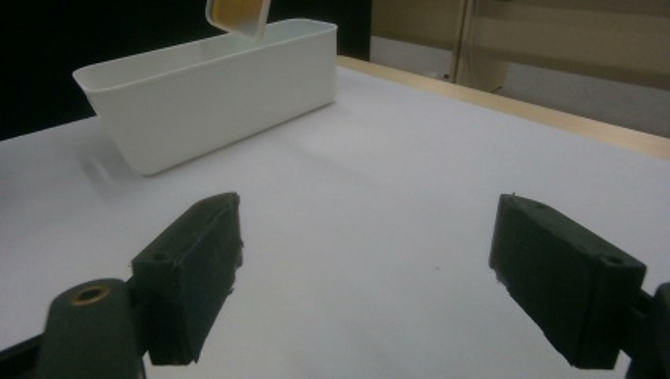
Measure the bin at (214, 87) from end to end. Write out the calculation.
Physical size ≈ 25.2 cm
Edges: (104, 124), (336, 61)
Size in pixels = √((336 - 104)² + (124 - 61)²) = 240 px
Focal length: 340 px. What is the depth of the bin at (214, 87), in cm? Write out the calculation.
Distance = focal length × physical size / size in pixels = 340 × 25.2 / 240 = 35.7 cm
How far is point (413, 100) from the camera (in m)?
0.444
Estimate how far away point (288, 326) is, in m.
0.204
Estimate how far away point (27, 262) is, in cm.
25.5
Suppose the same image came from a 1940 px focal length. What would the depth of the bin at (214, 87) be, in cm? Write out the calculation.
Distance = focal length × physical size / size in pixels = 1940 × 25.2 / 240 = 203.7 cm
